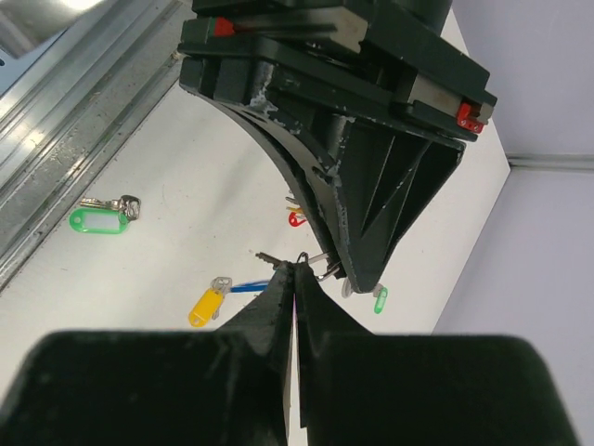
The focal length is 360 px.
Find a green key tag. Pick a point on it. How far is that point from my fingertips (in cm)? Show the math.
Where the fingertips would meet: at (294, 268), depth ≈ 14.9 cm
Green key tag: at (85, 220), depth ≈ 33.1 cm
Forward = object depth - fingertip depth = 33.1 - 14.9 = 18.2 cm
Right of the fingertips ≈ -19.5 cm
Down from the fingertips ≈ -2.2 cm
Straight-line distance = √(forward² + right² + down²) = √(18.2² + (-19.5)² + (-2.2)²) = 26.8 cm
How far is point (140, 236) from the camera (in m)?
0.367
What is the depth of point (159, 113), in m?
0.358
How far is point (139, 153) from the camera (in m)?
0.353
